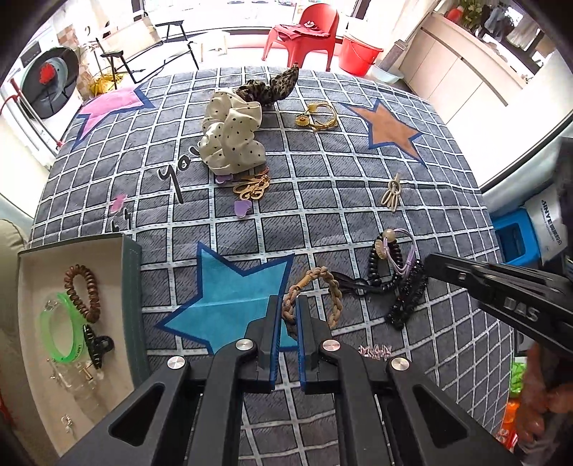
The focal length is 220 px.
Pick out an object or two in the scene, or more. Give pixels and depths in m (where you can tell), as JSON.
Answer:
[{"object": "brown coil tie", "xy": [81, 290]}, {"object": "beige clip", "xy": [392, 194], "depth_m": 0.245}, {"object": "dotted scrunchie", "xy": [229, 136], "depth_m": 0.184}, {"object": "green bangle", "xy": [61, 330]}, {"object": "braided tan bracelet", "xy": [331, 290]}, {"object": "black beaded clip", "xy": [408, 301], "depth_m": 0.203}]

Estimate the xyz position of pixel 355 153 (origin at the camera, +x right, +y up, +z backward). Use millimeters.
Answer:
(85, 118, -259)

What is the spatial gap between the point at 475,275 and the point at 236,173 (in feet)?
0.765

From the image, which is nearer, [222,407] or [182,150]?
[222,407]

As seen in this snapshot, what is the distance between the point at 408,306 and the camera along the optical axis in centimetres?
20.1

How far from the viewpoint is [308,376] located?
0.067 m

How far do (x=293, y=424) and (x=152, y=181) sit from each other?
0.285 meters

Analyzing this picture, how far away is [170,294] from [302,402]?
153mm

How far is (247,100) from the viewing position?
0.695ft

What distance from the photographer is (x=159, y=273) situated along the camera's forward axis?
177mm

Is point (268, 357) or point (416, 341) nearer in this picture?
point (268, 357)

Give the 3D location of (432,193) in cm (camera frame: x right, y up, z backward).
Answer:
(20.7, 7.4, -26.4)

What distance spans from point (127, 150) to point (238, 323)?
0.834 ft

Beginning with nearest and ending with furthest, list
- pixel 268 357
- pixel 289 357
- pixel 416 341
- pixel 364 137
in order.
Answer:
pixel 268 357, pixel 289 357, pixel 416 341, pixel 364 137

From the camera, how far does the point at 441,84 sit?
1.007m

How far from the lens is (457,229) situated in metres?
0.254

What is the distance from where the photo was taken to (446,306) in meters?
0.214

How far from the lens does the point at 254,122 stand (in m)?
0.189
